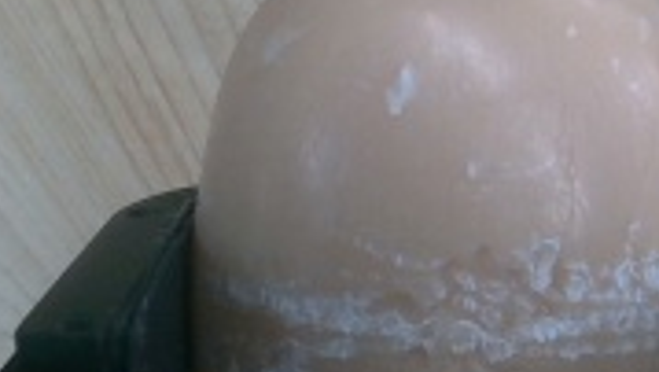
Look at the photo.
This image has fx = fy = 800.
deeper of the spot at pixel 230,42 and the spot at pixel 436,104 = the spot at pixel 230,42
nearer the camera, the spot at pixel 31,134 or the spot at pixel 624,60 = the spot at pixel 624,60
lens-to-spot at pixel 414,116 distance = 7.5 centimetres
